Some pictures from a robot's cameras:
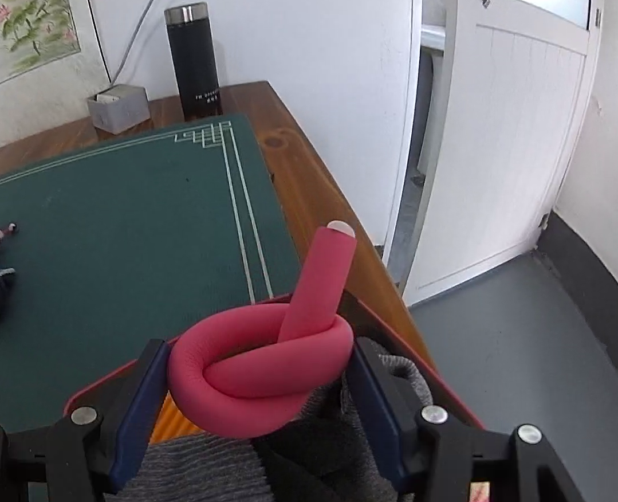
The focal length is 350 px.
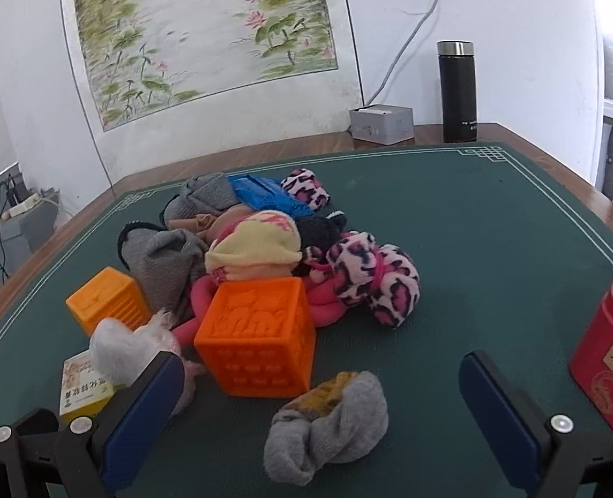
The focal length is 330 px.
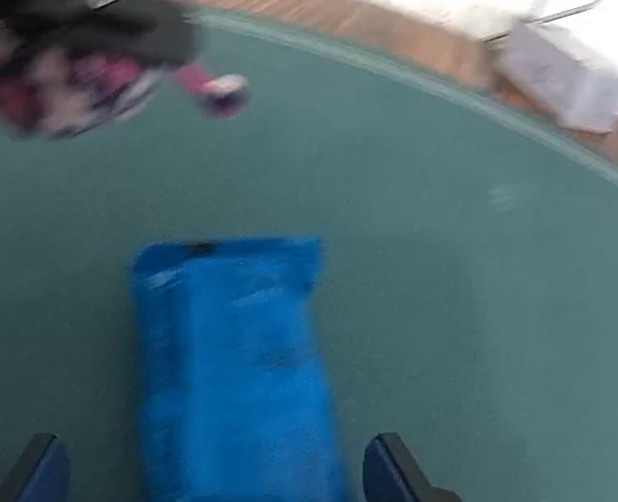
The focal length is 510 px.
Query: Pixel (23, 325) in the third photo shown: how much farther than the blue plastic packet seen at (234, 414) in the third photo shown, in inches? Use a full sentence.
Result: Subtracting the depth of the blue plastic packet seen at (234, 414) in the third photo shown from that of pixel (23, 325) in the third photo shown gives 1.0in.
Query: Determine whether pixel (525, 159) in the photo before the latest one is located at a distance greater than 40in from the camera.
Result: no
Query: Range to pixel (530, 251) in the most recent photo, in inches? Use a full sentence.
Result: Judging by eye, pixel (530, 251) in the most recent photo is 8.9in from the camera.
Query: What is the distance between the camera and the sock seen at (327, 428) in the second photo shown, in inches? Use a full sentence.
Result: The depth of the sock seen at (327, 428) in the second photo shown is 4.9in.
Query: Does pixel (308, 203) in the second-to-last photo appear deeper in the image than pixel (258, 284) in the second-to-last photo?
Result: yes
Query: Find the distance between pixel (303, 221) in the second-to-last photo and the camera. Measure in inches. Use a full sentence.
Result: The camera sees pixel (303, 221) in the second-to-last photo at a depth of 9.9in.
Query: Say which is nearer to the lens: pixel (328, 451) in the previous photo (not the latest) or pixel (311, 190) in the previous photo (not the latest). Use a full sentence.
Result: Weighing pixel (328, 451) in the previous photo (not the latest) against pixel (311, 190) in the previous photo (not the latest) for camera distance, the nearer is pixel (328, 451) in the previous photo (not the latest).
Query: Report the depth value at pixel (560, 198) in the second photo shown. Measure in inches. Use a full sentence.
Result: Measured from the camera, pixel (560, 198) in the second photo shown is 12.3in away.
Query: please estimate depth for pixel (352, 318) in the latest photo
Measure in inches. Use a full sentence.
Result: The range from the camera to pixel (352, 318) in the latest photo is 6.6in.
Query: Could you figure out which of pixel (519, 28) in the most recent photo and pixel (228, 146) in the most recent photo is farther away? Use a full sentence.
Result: Measured from the camera, the farther of pixel (519, 28) in the most recent photo and pixel (228, 146) in the most recent photo is pixel (519, 28) in the most recent photo.
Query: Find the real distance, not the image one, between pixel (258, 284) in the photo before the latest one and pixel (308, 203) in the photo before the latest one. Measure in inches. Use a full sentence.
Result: The vector from pixel (258, 284) in the photo before the latest one to pixel (308, 203) in the photo before the latest one has a length of 6.0in.
